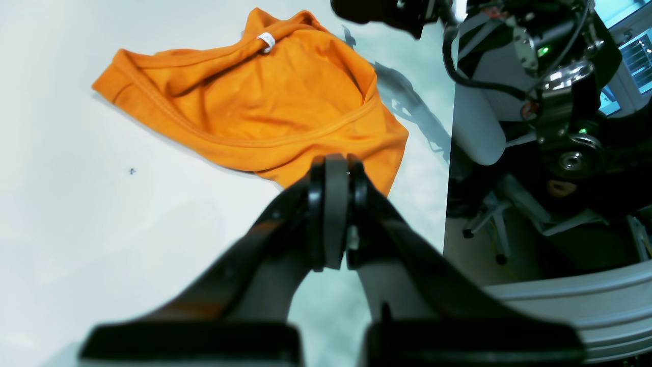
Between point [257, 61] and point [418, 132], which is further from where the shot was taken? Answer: Point [418, 132].
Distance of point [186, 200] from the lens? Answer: Roughly 18.7 cm.
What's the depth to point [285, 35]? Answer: Roughly 27.8 cm.
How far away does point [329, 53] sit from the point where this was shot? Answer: Roughly 30.0 cm.
